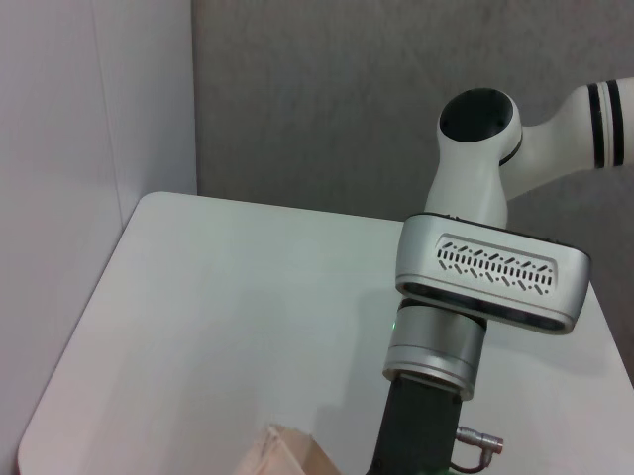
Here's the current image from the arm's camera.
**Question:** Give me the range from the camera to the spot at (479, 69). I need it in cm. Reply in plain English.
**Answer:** The depth of the spot at (479, 69) is 94.7 cm.

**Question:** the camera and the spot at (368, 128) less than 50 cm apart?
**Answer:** No.

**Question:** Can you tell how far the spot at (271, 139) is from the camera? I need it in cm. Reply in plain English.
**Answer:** From the viewpoint of this photo, the spot at (271, 139) is 106.3 cm away.

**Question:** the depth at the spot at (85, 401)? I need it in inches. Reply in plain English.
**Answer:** From the viewpoint of this photo, the spot at (85, 401) is 21.8 in away.

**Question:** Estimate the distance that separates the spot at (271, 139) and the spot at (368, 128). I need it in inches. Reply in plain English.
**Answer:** The vector from the spot at (271, 139) to the spot at (368, 128) has a length of 6.7 in.

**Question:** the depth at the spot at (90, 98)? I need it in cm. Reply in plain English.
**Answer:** Looking through the camera, the spot at (90, 98) is about 59.2 cm away.

